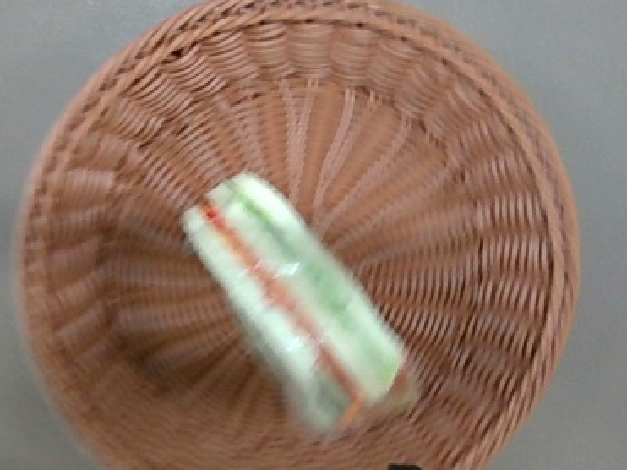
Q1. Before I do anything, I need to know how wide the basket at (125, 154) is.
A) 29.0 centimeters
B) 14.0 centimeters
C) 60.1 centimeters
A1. A)

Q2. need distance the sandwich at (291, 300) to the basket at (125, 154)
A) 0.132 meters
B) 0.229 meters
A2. A)

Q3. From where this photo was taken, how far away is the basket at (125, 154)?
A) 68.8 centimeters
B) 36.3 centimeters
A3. B)

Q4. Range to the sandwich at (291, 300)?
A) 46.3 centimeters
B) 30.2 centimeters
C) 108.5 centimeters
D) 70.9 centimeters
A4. B)

